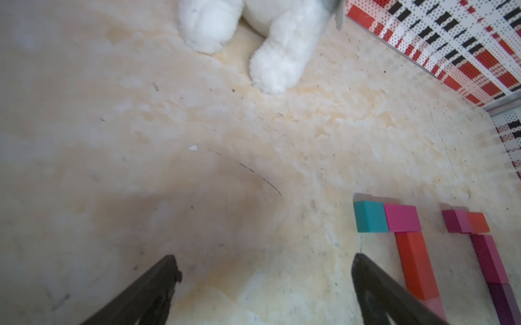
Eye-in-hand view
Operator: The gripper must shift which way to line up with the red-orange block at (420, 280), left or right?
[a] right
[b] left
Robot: [a] right
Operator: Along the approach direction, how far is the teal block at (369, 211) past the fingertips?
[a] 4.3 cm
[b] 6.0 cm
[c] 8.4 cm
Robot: [c] 8.4 cm
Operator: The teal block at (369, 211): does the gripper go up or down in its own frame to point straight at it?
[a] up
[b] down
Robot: [b] down
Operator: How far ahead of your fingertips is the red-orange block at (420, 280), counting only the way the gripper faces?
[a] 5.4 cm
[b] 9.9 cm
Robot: [a] 5.4 cm
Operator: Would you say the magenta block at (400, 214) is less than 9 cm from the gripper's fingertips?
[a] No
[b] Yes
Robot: [a] No
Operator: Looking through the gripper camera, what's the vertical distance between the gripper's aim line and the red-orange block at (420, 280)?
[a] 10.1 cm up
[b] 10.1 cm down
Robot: [b] 10.1 cm down
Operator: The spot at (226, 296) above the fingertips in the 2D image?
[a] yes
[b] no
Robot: [b] no
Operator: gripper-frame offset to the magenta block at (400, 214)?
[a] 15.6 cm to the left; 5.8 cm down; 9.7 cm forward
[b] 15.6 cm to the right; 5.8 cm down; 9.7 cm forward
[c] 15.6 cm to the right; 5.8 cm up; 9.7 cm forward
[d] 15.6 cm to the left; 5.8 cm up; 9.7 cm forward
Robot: [b] 15.6 cm to the right; 5.8 cm down; 9.7 cm forward
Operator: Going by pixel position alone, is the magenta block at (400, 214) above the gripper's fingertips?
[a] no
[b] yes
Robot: [b] yes
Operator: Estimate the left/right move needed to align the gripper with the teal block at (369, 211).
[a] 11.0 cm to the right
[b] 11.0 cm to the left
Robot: [a] 11.0 cm to the right
